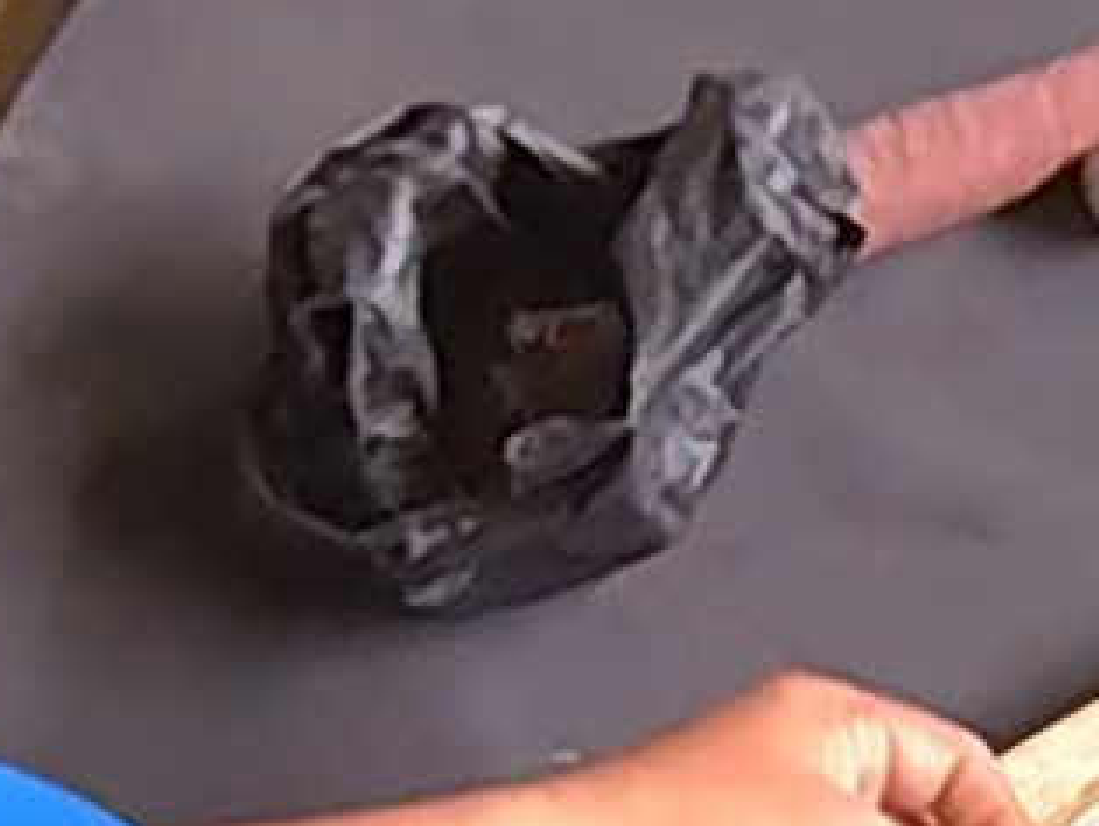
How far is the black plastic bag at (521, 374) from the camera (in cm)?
71.5
